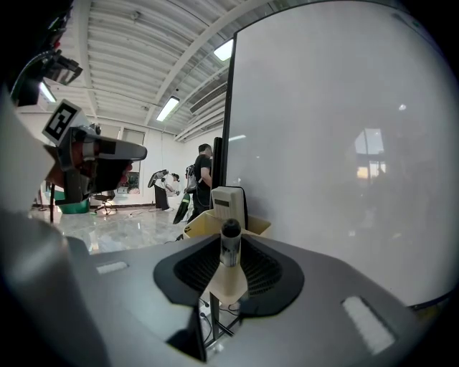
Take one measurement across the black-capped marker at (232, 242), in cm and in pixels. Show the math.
Actual size ≈ 1.8 cm
Opposite edges: (220, 242), (240, 242)
Apparent size = 240 - 220 = 20 px
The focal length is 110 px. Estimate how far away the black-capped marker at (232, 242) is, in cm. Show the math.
Depth = focal length * actual size / apparent size = 110 * 1.8 / 20 = 9.9 cm
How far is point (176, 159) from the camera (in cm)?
421.6
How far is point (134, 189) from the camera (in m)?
3.23
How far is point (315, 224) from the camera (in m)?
0.14
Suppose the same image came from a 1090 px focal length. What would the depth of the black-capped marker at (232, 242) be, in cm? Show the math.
Depth = focal length * actual size / apparent size = 1090 * 1.8 / 20 = 98.1 cm
